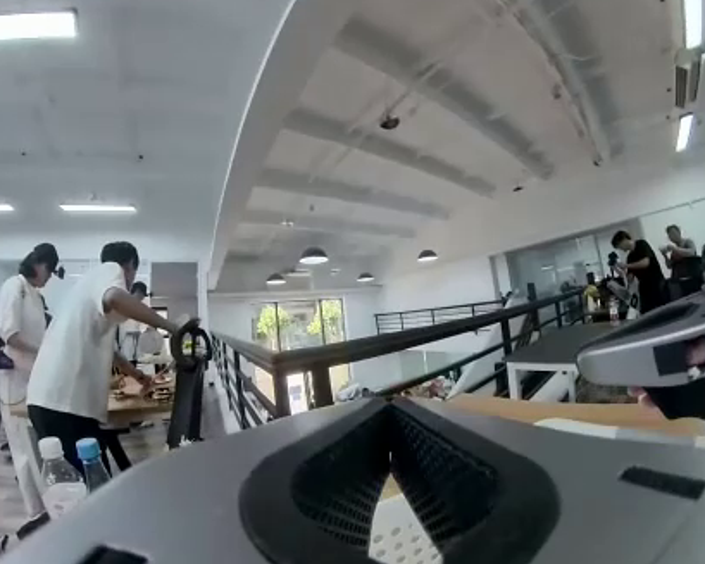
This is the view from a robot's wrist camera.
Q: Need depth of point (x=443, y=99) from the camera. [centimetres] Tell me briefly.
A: Point (x=443, y=99) is at a depth of 254.8 cm.
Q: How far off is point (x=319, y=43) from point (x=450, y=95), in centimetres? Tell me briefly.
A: The distance separating point (x=450, y=95) and point (x=319, y=43) is roughly 259.3 cm.
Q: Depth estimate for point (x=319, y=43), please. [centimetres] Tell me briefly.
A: The distance between the lens and point (x=319, y=43) is 78.9 cm.
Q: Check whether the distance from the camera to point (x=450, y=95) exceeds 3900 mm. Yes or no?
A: no
